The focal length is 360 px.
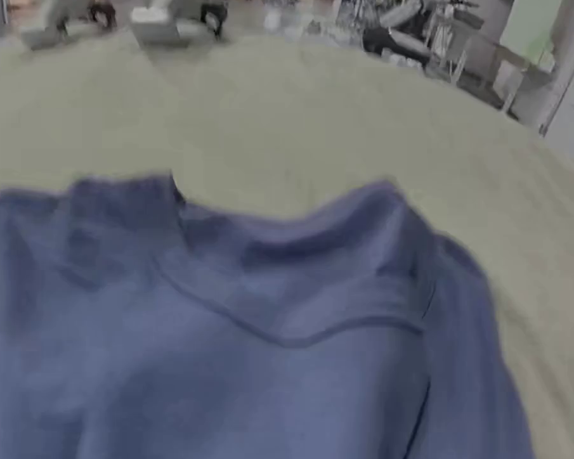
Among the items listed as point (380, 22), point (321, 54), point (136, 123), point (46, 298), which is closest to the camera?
point (46, 298)

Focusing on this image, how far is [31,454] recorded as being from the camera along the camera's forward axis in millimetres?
91

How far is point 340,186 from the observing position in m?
0.24

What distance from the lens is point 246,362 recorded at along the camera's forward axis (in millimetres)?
138

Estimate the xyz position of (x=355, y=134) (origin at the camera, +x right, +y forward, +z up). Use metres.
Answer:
(0.061, 0.315, 0.085)

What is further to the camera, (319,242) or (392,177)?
(392,177)

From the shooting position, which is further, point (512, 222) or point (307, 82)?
point (307, 82)

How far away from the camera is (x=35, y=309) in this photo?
5.41 inches

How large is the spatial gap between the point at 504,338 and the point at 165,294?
6.80 inches

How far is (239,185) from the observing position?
0.21 meters

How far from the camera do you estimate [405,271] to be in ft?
0.59

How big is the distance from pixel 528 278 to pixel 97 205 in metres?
0.28

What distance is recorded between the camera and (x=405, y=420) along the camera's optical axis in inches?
5.25

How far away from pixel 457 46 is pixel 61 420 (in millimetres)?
4684

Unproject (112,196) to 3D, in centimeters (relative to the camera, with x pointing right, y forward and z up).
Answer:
(-9.5, 18.4, 2.1)

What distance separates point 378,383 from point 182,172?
0.520ft

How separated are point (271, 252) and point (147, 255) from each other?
0.06 meters

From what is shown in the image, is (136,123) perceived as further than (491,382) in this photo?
Yes

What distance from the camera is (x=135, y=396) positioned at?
117mm

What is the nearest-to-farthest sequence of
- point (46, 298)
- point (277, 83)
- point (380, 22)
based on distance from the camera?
1. point (46, 298)
2. point (277, 83)
3. point (380, 22)

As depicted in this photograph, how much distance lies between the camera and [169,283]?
0.16 meters

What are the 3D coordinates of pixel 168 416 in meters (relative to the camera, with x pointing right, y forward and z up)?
(-0.044, 0.116, -0.069)

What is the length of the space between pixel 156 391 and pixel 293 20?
5.06 metres
